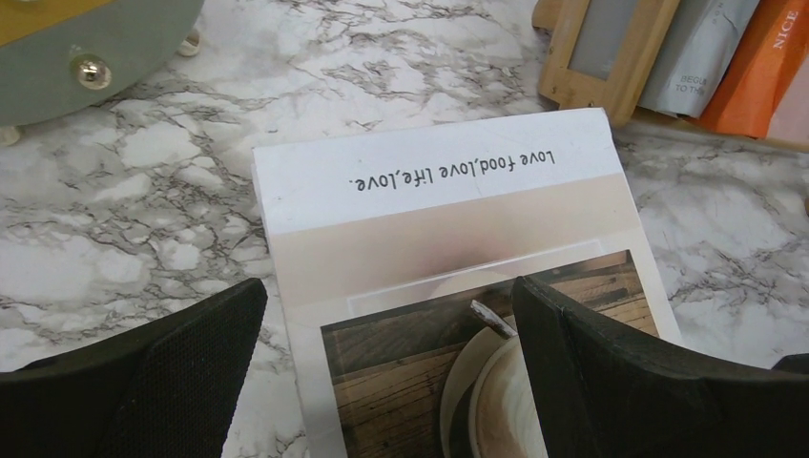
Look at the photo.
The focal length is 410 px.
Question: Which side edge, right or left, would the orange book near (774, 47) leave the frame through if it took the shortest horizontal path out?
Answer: Right

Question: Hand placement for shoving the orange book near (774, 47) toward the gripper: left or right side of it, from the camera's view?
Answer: Right

